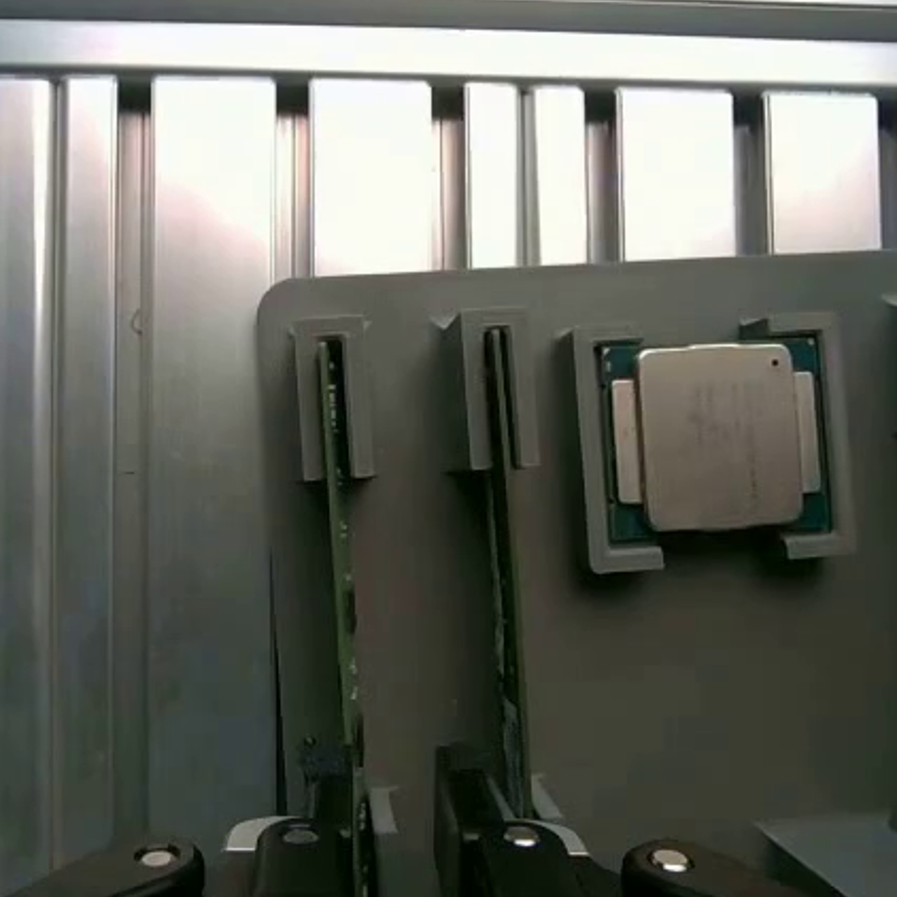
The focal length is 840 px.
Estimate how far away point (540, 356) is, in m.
0.204
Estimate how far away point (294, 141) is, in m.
0.216
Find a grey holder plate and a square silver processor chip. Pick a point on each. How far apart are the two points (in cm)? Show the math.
Grey holder plate: at (725, 689), depth ≈ 20.4 cm
Square silver processor chip: at (717, 402), depth ≈ 19.2 cm
Gap in the image plane ≈ 7.0 cm
Depth gap = 20.4 − 19.2 = 1.2 cm
Straight-line distance = √(gap in the image plane² + depth gap²) = √(7.0² + 1.2²) = 7.1 cm
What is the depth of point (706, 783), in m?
0.204
